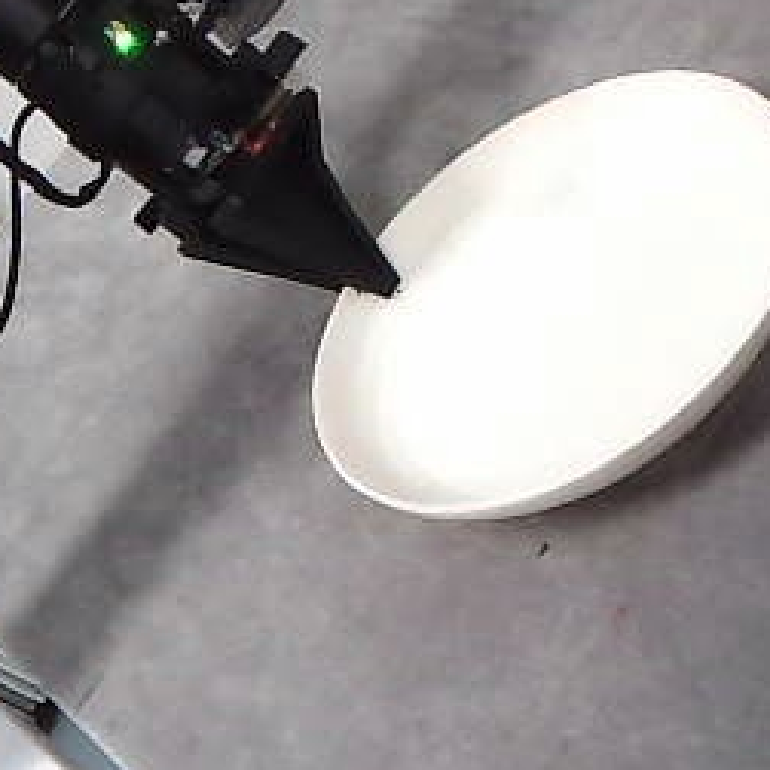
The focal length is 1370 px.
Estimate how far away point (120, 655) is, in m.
0.564
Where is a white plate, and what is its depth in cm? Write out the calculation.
Position in the image: (600, 264)
Opposite edges: (369, 496), (764, 101)
Apparent size = sqrt((764 - 369)**2 + (496 - 101)**2) = 559 px
Physical size ~ 18.9 cm
Depth = focal length * physical size / apparent size = 1370 * 18.9 / 559 = 46.3 cm
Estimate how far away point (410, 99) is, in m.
0.644
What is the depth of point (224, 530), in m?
0.568
